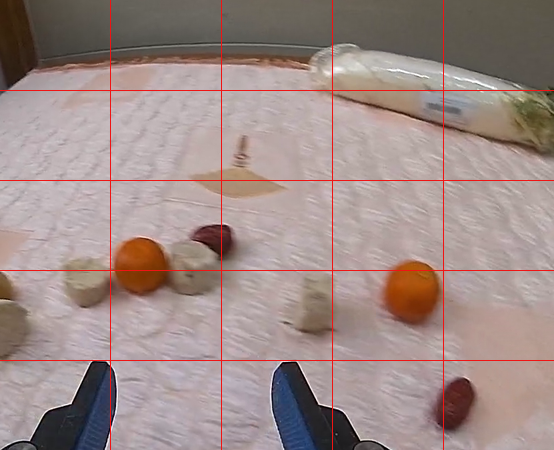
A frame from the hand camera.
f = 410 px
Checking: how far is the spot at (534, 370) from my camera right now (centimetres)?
20.1 cm
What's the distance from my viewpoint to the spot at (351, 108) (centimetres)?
46.2 cm
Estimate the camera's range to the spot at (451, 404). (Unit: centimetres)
17.2 cm
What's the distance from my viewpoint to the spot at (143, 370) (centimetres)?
18.9 cm
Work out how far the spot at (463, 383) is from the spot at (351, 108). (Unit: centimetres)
35.1 cm
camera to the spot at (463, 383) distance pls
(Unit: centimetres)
18.0 cm
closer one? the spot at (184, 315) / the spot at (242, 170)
the spot at (184, 315)
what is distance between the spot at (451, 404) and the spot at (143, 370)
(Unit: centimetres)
15.5 cm
